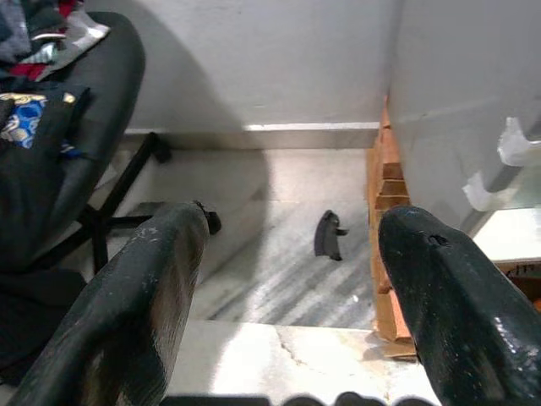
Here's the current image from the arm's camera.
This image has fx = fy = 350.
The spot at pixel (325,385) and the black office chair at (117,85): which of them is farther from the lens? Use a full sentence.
Given the spot at pixel (325,385) and the black office chair at (117,85), the farther one from the lens is the spot at pixel (325,385).
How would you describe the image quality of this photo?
Somewhat soft and grainy
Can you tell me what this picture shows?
Two black gripper fingers frame a pale floor with a small dark object on it, with a black chair holding clothes on the left and a grey panel beside reddish-brown blocks on the right.
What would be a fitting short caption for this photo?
Gripper above a small dark object
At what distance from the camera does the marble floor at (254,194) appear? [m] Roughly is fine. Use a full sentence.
The estimated depth of the marble floor at (254,194) from the camera is 0.94 meters.
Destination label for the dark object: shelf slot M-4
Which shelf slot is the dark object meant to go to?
It is meant to go to shelf slot M-4.
